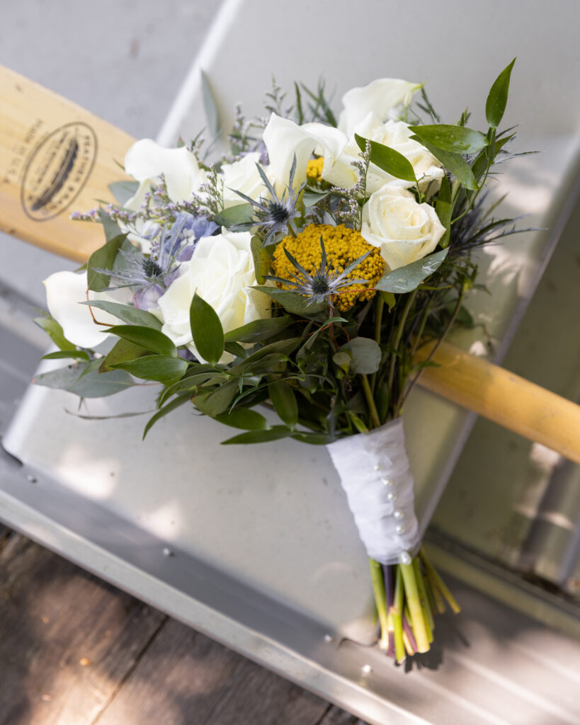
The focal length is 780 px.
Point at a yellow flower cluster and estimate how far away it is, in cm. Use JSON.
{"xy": [336, 260], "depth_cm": 46.4}
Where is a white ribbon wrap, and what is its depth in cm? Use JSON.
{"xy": [379, 491], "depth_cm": 62.3}
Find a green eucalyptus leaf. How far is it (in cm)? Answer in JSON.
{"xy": [86, 380], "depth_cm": 59.9}
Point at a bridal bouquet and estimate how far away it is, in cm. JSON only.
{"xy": [297, 293], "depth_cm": 46.2}
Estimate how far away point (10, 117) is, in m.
0.746
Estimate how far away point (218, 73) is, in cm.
72.5
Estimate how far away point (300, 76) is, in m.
0.714
